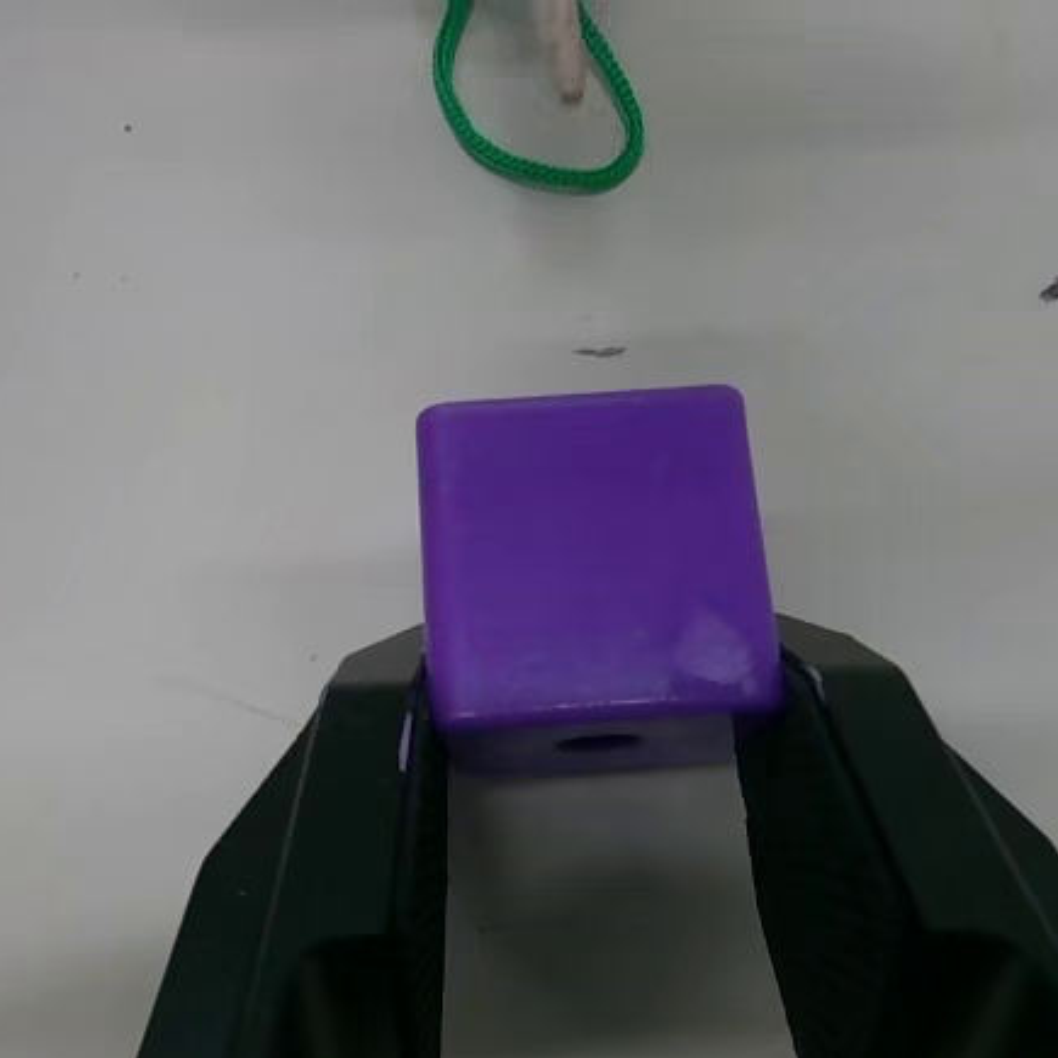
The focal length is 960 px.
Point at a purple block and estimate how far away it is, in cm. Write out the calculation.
Position in the image: (599, 614)
Endpoints: (427, 593), (765, 570)
Size in pixels = √((765 − 427)² + (593 − 570)²) = 339 px
Physical size ≈ 2.7 cm
Distance from the camera = focal length × physical size ÷ size in pixels = 960 × 2.7 ÷ 339 = 7.6 cm
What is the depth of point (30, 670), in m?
0.102
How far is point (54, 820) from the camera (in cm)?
9.7
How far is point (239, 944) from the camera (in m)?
0.059
